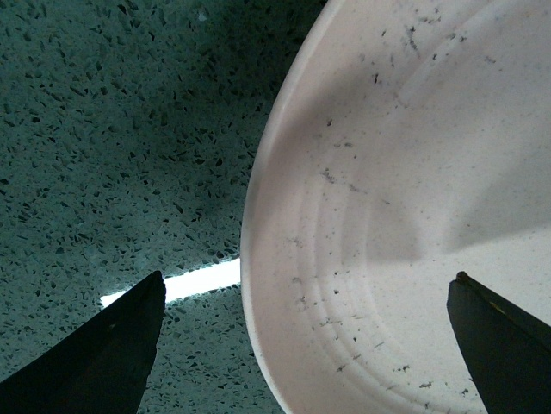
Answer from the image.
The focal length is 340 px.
Query: Give the depth of the surface at x=171, y=263 relative to the camera. Report lengths in centimetres. Leave out the unit.
Result: 12.4
Query: Give the depth of the surface at x=264, y=392 relative to the camera. Report lengths in centimetres. Leave out the unit.
Result: 14.9
Query: Give the depth of the surface at x=516, y=14 relative to the camera. Report lengths in centimetres. Leave out the unit.
Result: 9.2
Query: Give the depth of the surface at x=259, y=330 relative to the camera. Report lengths in centimetres. Leave out the unit.
Result: 9.8
Query: Give the depth of the surface at x=201, y=365 relative to the camera. Report lengths in centimetres. Leave out the unit.
Result: 14.2
Query: Give the depth of the surface at x=61, y=185 relative to the camera. Report lengths in centimetres. Leave out the unit.
Result: 11.4
